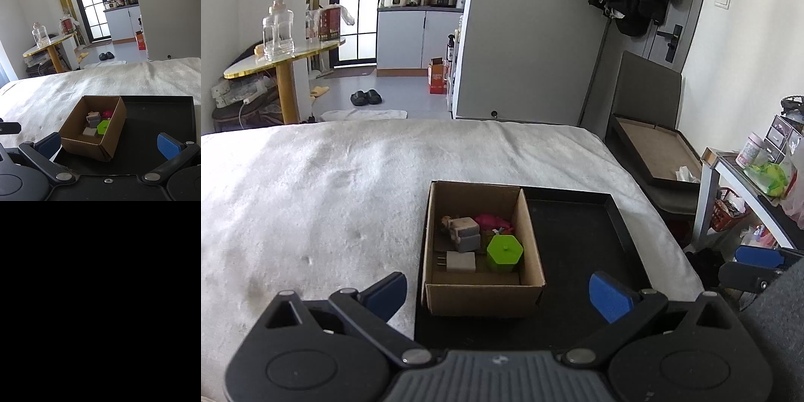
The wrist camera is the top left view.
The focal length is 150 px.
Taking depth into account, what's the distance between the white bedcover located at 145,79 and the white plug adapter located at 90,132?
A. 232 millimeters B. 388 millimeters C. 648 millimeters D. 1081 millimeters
B. 388 millimeters
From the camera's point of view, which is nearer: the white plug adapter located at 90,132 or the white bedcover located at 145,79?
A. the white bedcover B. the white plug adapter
B. the white plug adapter
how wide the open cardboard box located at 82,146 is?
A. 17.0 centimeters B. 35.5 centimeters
A. 17.0 centimeters
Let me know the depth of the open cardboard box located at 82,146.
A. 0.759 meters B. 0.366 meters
B. 0.366 meters
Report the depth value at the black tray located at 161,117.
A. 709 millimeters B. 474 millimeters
B. 474 millimeters
